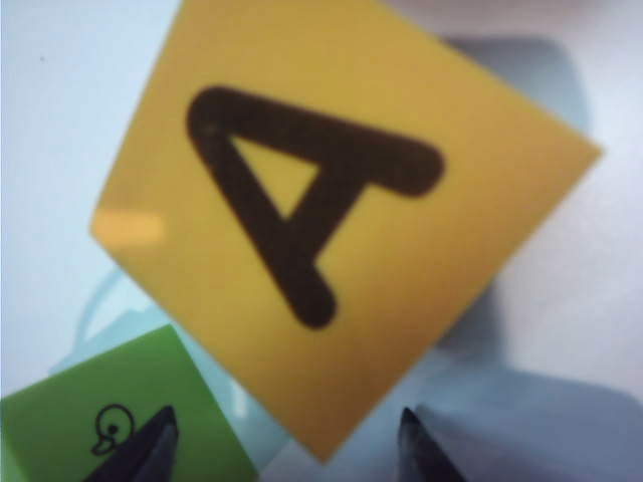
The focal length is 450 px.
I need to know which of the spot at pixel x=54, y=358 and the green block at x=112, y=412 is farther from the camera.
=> the spot at pixel x=54, y=358
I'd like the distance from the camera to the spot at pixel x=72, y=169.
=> approx. 5.2 inches
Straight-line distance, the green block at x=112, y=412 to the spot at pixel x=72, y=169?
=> approx. 2.8 inches
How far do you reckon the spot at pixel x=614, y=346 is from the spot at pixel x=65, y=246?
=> approx. 5.7 inches
